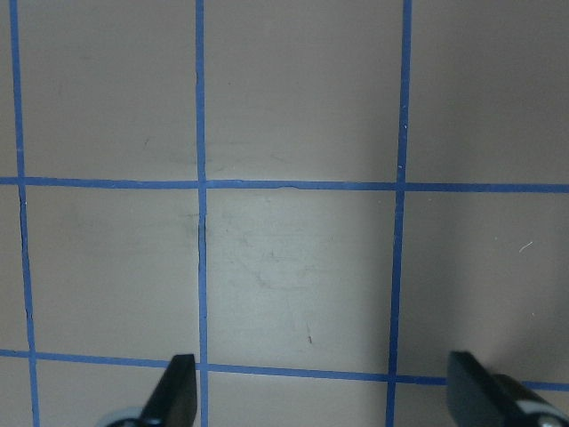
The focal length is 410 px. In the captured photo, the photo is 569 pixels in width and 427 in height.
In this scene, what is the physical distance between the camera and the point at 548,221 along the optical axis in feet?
1.552

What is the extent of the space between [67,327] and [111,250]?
0.127 m

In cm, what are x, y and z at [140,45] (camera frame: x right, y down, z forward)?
(-18.0, -20.2, 49.8)

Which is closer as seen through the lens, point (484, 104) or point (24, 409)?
point (484, 104)

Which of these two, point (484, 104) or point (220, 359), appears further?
point (220, 359)

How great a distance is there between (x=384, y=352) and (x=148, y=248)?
0.324 meters

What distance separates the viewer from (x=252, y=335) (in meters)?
0.525

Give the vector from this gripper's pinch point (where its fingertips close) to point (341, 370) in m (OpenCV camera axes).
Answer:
(0.055, 0.140, 0.358)

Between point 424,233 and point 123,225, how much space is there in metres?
0.375

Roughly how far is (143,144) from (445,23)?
382 millimetres

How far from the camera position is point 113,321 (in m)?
0.542

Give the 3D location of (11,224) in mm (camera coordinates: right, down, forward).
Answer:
(-366, 16, 541)

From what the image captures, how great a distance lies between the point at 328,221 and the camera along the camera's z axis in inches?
19.65

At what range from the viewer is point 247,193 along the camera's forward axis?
505 millimetres

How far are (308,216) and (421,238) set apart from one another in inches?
5.43

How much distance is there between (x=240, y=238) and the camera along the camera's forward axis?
51.3 cm

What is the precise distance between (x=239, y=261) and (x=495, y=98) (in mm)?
356

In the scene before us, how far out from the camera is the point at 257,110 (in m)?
0.493

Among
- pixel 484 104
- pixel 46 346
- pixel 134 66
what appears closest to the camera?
pixel 484 104

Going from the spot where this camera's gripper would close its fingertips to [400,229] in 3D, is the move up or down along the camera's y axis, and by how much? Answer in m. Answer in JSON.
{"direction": "up", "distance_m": 0.039}

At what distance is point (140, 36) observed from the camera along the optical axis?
49.7 centimetres

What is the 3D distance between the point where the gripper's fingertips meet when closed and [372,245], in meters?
0.349

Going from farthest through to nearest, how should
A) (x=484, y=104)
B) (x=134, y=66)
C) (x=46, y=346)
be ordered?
(x=46, y=346), (x=134, y=66), (x=484, y=104)

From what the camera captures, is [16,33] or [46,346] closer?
[16,33]

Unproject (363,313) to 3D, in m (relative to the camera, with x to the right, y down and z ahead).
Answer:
(0.092, 0.124, 0.507)

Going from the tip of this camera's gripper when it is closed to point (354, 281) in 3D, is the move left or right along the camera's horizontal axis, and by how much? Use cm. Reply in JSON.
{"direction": "right", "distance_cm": 6.9}

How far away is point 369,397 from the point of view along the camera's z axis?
0.518 meters
